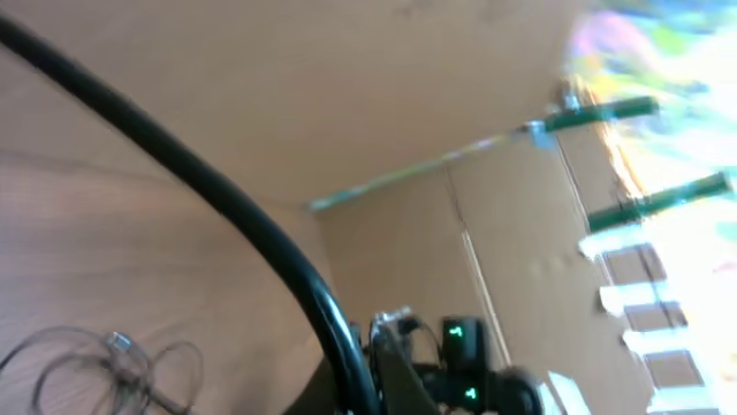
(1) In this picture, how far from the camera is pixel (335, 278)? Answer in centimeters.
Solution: Pixel (335, 278) sits about 118.9 cm away.
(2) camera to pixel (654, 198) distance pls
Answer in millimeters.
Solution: 924 mm or so.
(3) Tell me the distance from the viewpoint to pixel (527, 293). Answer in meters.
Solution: Roughly 1.004 m.
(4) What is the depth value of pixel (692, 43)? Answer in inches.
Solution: Roughly 36.3 in.
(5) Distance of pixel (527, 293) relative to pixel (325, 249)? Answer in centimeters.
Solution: Estimated: 61.3 cm.
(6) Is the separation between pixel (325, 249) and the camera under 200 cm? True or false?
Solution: True
